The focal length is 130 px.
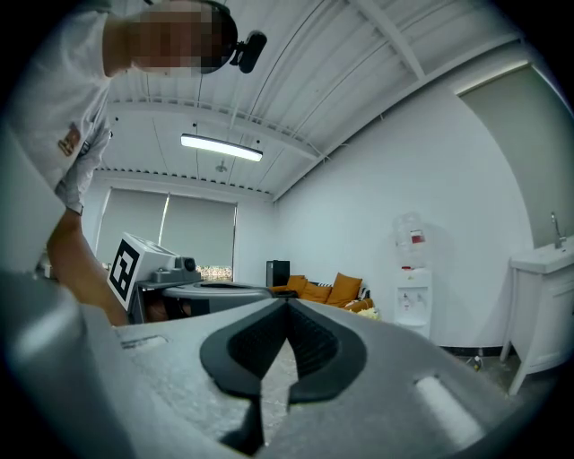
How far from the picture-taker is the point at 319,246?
7.353 ft

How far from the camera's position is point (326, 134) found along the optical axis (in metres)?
1.954

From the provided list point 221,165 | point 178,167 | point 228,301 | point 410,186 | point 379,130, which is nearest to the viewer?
point 228,301

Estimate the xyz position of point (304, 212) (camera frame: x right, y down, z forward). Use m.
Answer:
(0.331, -0.342, 2.720)

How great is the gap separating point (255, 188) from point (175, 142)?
7.102 ft

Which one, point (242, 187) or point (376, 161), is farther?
point (242, 187)

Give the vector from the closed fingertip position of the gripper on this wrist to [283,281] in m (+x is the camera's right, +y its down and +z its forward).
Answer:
(-0.087, 1.069, 2.675)

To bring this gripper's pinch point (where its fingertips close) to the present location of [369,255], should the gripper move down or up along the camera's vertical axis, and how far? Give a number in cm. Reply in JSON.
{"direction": "down", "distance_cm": 26.3}

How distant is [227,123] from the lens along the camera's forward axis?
1.456 m

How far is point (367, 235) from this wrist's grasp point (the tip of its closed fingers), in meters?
1.725

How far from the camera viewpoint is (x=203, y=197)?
3018 millimetres

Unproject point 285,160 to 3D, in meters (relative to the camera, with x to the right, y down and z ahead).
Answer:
(-0.053, -1.408, 2.545)

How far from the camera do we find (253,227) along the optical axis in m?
3.537

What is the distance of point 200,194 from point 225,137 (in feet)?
5.663

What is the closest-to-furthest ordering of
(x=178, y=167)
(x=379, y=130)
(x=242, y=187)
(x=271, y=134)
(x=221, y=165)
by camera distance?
(x=379, y=130), (x=271, y=134), (x=221, y=165), (x=178, y=167), (x=242, y=187)

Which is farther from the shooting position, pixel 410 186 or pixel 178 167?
pixel 178 167

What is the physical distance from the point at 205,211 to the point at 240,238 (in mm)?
1120

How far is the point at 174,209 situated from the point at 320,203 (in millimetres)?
3331

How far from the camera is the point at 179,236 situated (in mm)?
2638

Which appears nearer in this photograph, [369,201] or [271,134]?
[369,201]

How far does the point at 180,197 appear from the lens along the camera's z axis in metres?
2.789

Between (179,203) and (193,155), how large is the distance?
1295mm

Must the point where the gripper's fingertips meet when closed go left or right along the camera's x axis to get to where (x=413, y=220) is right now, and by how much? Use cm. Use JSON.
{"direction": "right", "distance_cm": 105.5}

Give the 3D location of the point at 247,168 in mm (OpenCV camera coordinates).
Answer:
(-898, -1327, 2733)

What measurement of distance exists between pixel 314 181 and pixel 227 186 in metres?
2.202

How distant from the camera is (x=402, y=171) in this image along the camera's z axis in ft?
3.837

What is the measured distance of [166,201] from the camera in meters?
2.581
